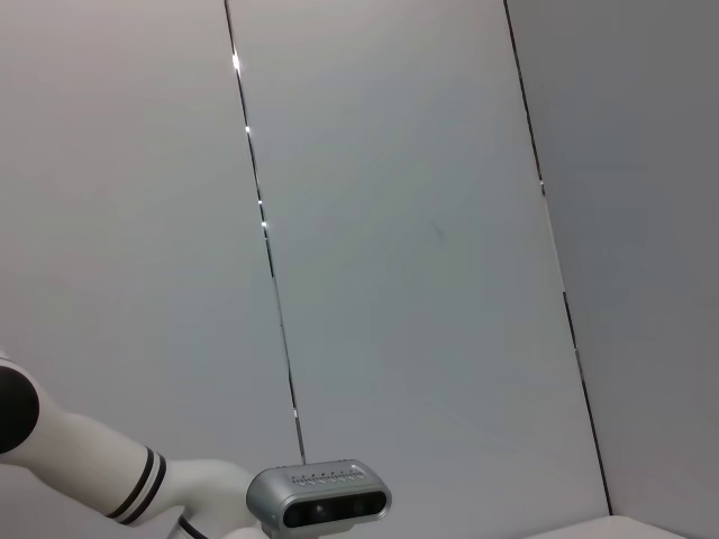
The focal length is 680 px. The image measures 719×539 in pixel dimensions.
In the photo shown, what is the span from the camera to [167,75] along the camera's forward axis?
85.3 centimetres

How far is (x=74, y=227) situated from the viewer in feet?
2.63

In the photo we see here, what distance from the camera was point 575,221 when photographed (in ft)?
3.06

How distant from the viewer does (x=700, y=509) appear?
2.580 ft

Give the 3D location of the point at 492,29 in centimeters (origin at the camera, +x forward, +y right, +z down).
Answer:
(99.2, 18.2, -35.0)

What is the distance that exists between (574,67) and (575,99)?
0.130 ft

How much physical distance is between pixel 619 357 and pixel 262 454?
1.547ft

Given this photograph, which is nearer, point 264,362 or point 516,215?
point 264,362

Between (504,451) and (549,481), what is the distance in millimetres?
78

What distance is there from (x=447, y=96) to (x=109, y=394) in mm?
591

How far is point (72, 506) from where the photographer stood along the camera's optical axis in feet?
2.49

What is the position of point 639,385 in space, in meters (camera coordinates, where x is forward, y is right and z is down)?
(0.858, 0.341, 0.144)

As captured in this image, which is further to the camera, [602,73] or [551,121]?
[551,121]

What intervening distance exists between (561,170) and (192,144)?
496mm

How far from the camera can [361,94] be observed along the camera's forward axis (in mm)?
925

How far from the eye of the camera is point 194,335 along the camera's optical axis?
82.4cm

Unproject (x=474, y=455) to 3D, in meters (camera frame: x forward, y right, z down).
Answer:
(0.914, 0.144, 0.247)

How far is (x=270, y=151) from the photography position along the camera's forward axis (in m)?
0.88

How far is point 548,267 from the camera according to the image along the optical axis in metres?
0.98

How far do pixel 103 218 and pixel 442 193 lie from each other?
17.27 inches
